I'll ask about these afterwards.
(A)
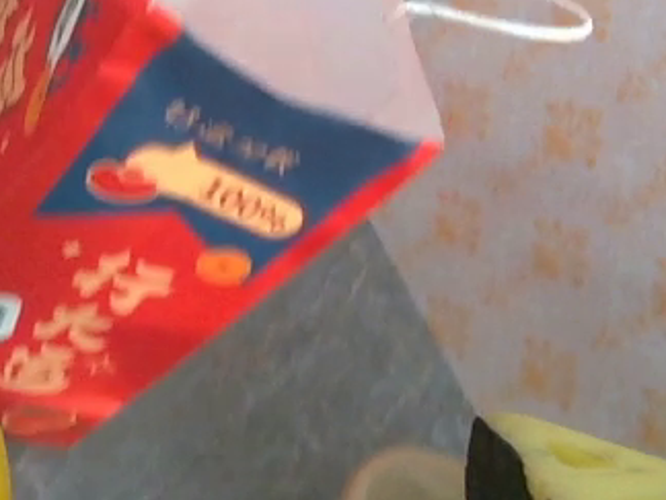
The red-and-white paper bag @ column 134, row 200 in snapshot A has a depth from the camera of 10.2in.
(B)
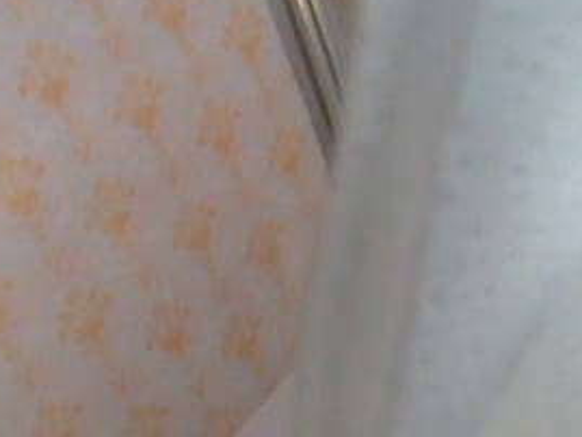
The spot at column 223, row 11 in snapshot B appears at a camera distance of 31.5in.
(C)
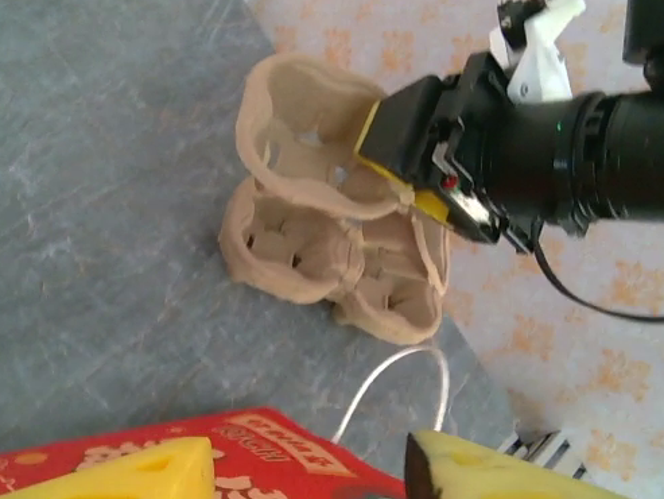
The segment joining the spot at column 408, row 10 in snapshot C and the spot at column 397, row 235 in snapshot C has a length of 13.2in.
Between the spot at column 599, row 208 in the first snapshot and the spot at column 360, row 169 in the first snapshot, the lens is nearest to the spot at column 360, row 169 in the first snapshot.
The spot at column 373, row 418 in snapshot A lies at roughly 22.4in from the camera.
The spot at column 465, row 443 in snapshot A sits 24.4in from the camera.
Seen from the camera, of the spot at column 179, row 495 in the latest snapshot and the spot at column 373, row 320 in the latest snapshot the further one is the spot at column 373, row 320 in the latest snapshot.
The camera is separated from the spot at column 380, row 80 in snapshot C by 25.9in.
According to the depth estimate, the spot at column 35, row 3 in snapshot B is 25.6in from the camera.
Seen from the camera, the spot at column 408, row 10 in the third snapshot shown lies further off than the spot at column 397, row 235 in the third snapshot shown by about 8.2in.
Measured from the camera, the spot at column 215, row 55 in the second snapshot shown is 31.1in away.
